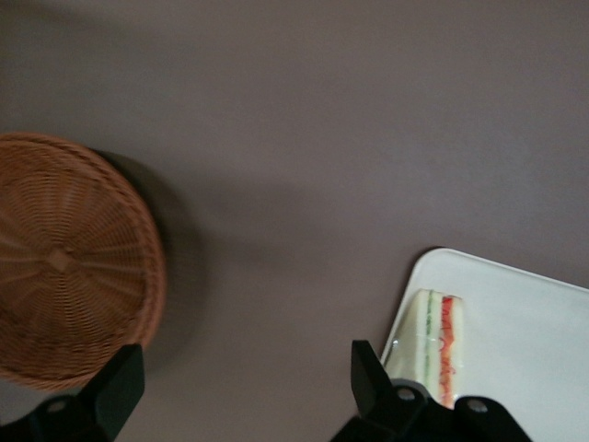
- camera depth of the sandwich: 15 in
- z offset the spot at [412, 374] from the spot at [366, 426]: 12 in
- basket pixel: [64, 267]
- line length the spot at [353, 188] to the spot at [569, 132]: 9 in
